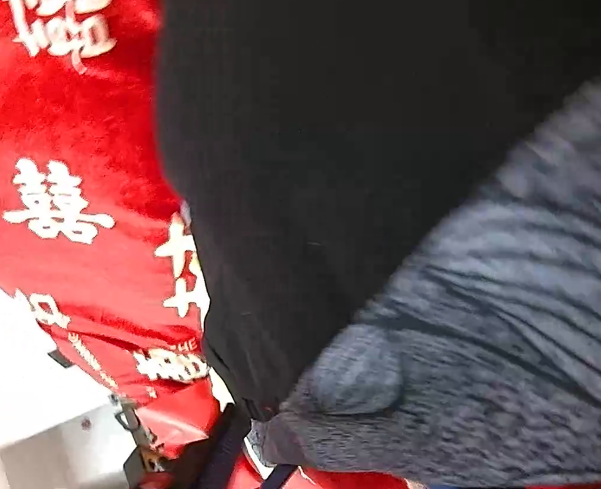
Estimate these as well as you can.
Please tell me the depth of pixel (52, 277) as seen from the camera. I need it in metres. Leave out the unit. 0.645
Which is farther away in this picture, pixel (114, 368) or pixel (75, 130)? pixel (114, 368)
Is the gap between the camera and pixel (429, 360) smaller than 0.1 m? yep
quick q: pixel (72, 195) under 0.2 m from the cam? nope
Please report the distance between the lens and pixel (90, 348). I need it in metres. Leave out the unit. 0.960
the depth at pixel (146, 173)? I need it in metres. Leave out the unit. 0.488
